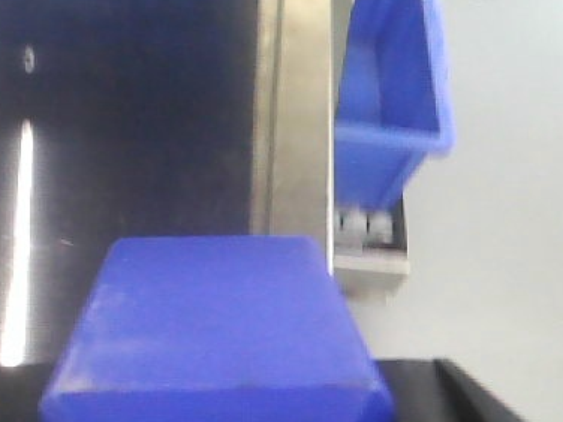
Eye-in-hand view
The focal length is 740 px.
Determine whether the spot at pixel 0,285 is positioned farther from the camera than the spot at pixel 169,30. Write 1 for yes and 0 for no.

0

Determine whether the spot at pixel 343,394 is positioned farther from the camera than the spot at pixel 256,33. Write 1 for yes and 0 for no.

0

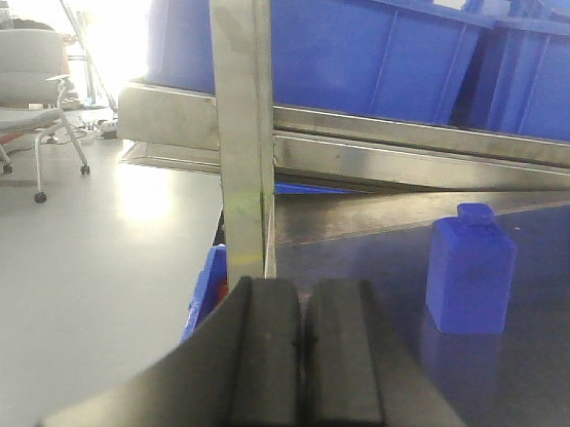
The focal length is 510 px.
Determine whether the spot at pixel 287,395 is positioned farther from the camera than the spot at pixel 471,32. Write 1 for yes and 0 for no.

0

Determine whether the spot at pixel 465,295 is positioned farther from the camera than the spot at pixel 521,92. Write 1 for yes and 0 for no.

0

